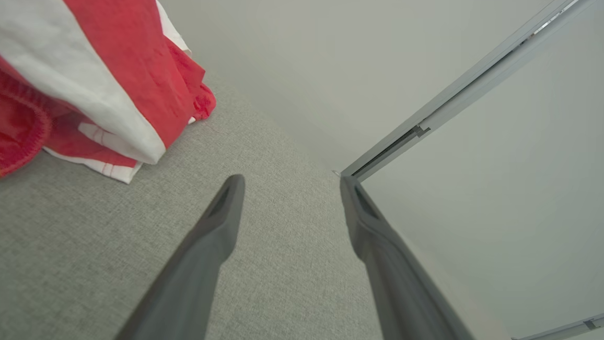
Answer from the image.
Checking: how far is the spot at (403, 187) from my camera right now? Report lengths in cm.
76.4
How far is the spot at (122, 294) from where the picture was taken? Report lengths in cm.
14.2
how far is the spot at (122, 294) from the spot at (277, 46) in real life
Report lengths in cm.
60.0
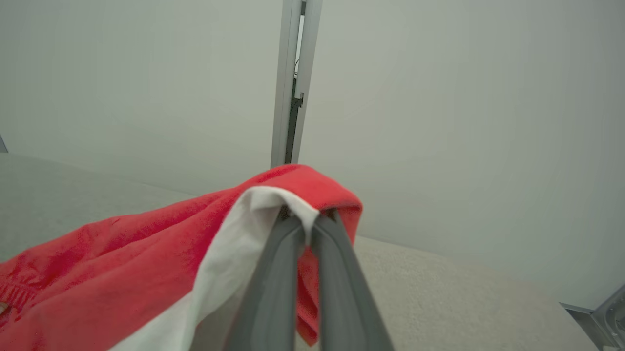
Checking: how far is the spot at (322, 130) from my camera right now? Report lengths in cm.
57.4
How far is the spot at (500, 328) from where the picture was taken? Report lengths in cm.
29.1
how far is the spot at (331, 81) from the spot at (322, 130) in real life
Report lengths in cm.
11.1
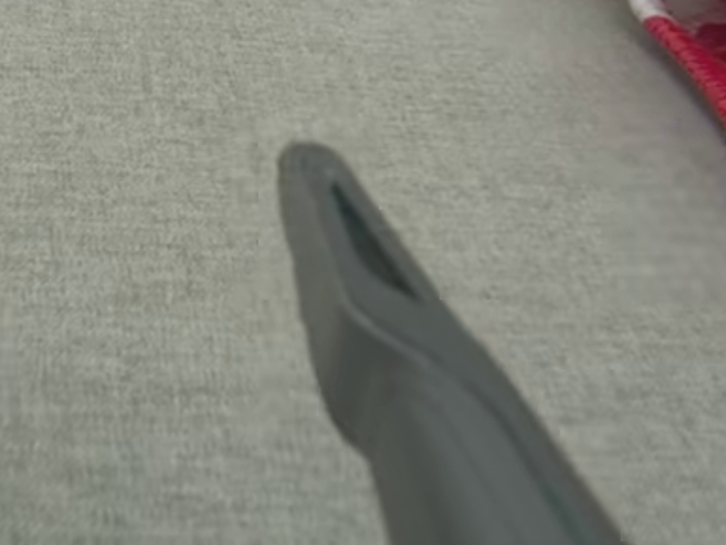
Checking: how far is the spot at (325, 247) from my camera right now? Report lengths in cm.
9.1
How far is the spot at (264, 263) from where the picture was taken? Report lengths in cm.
16.5
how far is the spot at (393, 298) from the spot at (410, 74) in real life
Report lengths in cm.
13.2
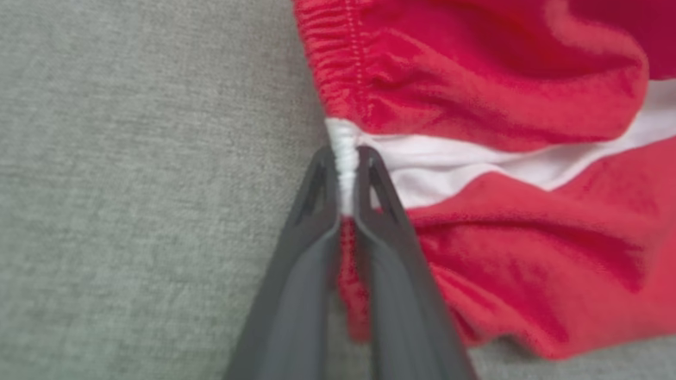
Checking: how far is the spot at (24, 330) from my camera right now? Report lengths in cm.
8.0
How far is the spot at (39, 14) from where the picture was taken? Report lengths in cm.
11.7
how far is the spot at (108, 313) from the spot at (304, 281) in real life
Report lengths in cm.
4.1
